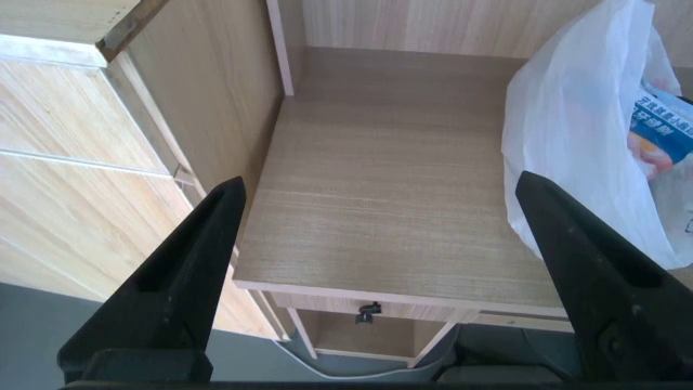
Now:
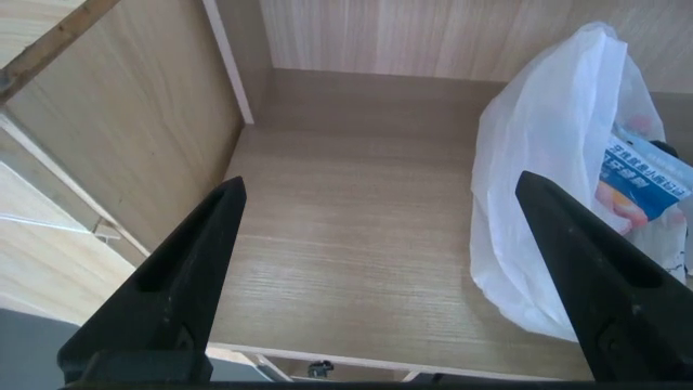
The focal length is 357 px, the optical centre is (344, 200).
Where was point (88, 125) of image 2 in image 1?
[177, 75]
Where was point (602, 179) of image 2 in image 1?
[631, 128]
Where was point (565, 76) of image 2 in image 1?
[598, 35]
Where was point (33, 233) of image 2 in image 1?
[113, 182]
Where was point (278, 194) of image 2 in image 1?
[323, 157]
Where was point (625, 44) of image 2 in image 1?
[652, 5]
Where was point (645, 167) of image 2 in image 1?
[671, 115]
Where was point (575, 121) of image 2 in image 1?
[609, 72]
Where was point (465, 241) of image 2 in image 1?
[498, 196]
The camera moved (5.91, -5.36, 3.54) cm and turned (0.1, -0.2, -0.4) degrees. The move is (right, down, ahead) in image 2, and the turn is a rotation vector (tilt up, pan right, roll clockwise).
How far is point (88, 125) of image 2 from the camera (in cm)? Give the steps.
In image 1: (177, 75)
Lens distortion: small
With the camera's turn undone = (177, 75) rotated by (-0.1, 0.2, 0.4) degrees = (179, 75)
Shift in x = 179 - 88 = 91 px
Pixels from centre = 179 - 344 = -165 px
Depth = (focal length * move right - pixels from centre * move ahead) / shift = (357 * 5.91 - (-165) * 3.54) / 91 = (2109.87 - (-584.1)) / 91 = 2693.97 / 91 = 29.6 cm
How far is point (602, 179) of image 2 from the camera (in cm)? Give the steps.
In image 1: (631, 128)
Lens distortion: small
With the camera's turn undone = (631, 128) rotated by (-0.1, 0.2, 0.4) degrees = (633, 130)
Shift in y = 130 - 179 = -49 px
Pixels from centre = 130 - 200 = -70 px
Depth = (focal length * move down - pixels from centre * move ahead) / shift = (357 * (-5.36) - (-70) * 3.54) / (-49) = (-1913.52 - (-247.8)) / (-49) = -1665.72 / (-49) = 34.0 cm
